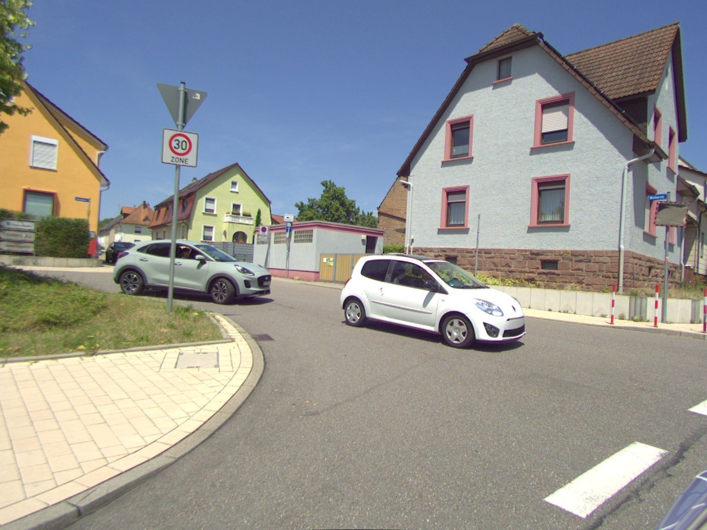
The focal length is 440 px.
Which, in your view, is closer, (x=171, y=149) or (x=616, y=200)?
(x=171, y=149)

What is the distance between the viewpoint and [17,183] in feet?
73.4

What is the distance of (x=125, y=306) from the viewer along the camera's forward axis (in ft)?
26.4

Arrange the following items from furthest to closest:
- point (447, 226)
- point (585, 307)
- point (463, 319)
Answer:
point (447, 226), point (585, 307), point (463, 319)

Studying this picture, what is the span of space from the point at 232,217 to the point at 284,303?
3659 centimetres

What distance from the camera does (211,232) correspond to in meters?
46.4

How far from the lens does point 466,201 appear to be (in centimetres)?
1795

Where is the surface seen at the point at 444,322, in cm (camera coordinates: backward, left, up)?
(-755, -156, -96)

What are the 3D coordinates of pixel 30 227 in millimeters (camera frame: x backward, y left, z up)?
(-19089, 13992, 1561)

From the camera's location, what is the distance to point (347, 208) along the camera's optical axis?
50.9 meters

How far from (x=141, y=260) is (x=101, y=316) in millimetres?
4462

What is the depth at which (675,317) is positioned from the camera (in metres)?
12.6

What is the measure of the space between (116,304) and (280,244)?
19.8 meters

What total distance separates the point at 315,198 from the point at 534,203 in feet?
121

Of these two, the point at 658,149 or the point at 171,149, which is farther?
the point at 658,149

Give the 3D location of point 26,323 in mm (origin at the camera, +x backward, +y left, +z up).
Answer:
(-6208, 4586, -792)

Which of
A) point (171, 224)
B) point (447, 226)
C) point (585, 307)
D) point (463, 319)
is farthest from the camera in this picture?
point (171, 224)

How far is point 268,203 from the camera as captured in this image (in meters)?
50.0

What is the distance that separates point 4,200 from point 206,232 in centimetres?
2418

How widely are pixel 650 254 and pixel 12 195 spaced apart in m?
28.7

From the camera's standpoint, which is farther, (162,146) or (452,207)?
(452,207)

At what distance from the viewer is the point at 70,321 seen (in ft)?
22.6

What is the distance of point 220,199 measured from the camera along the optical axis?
46.8m
